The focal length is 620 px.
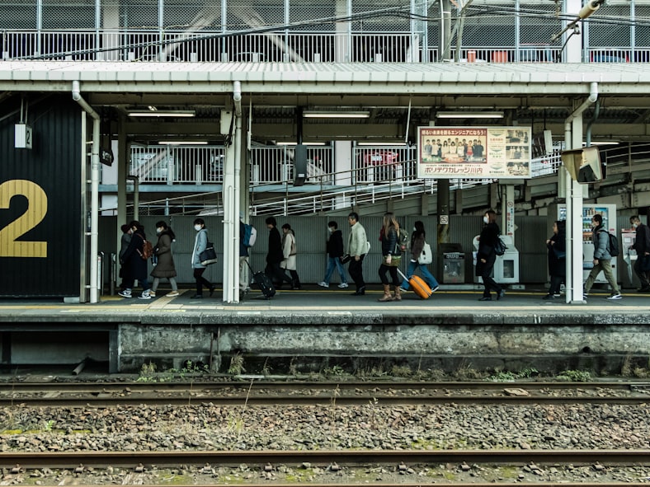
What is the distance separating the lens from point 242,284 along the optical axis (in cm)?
1275

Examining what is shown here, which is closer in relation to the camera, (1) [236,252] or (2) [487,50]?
(1) [236,252]

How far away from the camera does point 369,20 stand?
21.9 metres

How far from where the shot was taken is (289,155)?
2186 centimetres

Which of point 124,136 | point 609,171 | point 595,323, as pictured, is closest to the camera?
point 595,323

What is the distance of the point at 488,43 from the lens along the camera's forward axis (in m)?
23.1

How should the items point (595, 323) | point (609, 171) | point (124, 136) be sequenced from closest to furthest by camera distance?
point (595, 323), point (124, 136), point (609, 171)

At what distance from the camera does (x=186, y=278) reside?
1652 cm

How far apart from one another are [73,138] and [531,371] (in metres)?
8.69

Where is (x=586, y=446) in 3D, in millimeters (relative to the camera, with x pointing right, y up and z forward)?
(2701, -2097, 6564)

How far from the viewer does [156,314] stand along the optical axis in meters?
9.49

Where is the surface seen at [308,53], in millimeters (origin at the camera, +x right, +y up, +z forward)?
(-595, 6612, 21529)

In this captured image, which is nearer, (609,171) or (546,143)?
(546,143)

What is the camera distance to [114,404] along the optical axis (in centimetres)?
765

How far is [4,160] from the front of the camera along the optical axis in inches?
423

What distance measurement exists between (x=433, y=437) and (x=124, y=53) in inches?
724

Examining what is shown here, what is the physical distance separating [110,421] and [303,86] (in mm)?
6282

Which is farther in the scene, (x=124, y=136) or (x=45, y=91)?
(x=124, y=136)

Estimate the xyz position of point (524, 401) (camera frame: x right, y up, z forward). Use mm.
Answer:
(2541, -2026, 8081)

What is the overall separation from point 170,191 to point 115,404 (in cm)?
1439

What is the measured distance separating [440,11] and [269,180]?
845cm

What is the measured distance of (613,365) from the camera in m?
9.90

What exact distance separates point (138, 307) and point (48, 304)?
1778mm
